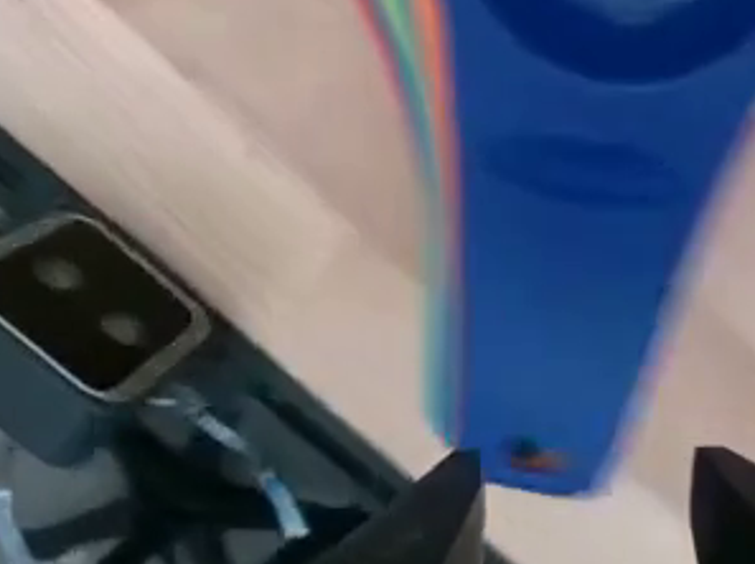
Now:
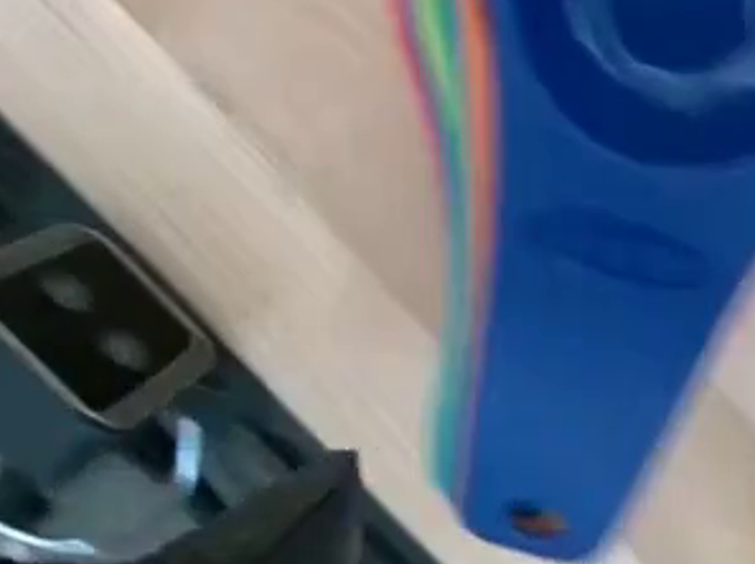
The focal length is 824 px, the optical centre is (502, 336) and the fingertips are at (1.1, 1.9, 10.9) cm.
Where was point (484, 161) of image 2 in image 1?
[442, 96]
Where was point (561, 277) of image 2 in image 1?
[529, 206]
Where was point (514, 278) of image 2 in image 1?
[483, 211]
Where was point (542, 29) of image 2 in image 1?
out of view
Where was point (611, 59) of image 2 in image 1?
out of view
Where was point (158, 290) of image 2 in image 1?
[155, 271]
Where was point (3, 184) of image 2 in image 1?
out of view
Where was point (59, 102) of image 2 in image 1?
[36, 92]
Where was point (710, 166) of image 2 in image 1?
[669, 78]
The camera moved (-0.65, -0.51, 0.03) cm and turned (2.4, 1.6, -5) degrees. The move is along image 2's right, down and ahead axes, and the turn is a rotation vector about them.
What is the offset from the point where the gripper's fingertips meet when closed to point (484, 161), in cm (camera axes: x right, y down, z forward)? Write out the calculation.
In image 1: (442, 96)
Lens distortion: small
With the camera's turn undone = (442, 96) rotated by (-2.4, -1.6, 5) degrees = (439, 127)
Shift in x = 439 − 484 = -45 px
Pixels from centre = 439 − 502 = -63 px
Depth = (focal length × move right − pixels from centre × move ahead) / shift = (824 × (-0.65) − (-63) × 0.03) / (-45) = (-535.6 − (-1.89)) / (-45) = -533.71 / (-45) = 11.9 cm
Right of the camera = (x − centre x) × depth / focal length = (484 − 502) × 11.9 / 824 = -0.3 cm
Down from the camera = (y − centre y) × depth / focal length = (161 − 336) × 11.9 / 824 = -2.5 cm
From the fingertips = (right, down, depth) − fingertips = (-0.3, -2.5, 11.9) − (1.1, 1.9, 10.9) = (-1.4, -4.4, 1.0) cm
Between the fingers? no
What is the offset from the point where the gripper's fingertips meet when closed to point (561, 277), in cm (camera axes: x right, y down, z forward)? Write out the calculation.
In image 1: (529, 206)
Lens distortion: small
With the camera's turn undone = (529, 206) rotated by (-2.4, -1.6, 5) degrees = (516, 243)
Shift in x = 516 − 561 = -45 px
Pixels from centre = 516 − 502 = 14 px
Depth = (focal length × move right − pixels from centre × move ahead) / shift = (824 × (-0.65) − 14 × 0.03) / (-45) = (-535.6 − 0.42) / (-45) = -536.02 / (-45) = 11.9 cm
Right of the camera = (x − centre x) × depth / focal length = (561 − 502) × 11.9 / 824 = 0.9 cm
Down from the camera = (y − centre y) × depth / focal length = (277 − 336) × 11.9 / 824 = -0.9 cm
From the fingertips = (right, down, depth) − fingertips = (0.9, -0.9, 11.9) − (1.1, 1.9, 10.9) = (-0.2, -2.8, 1.0) cm
Between the fingers? no
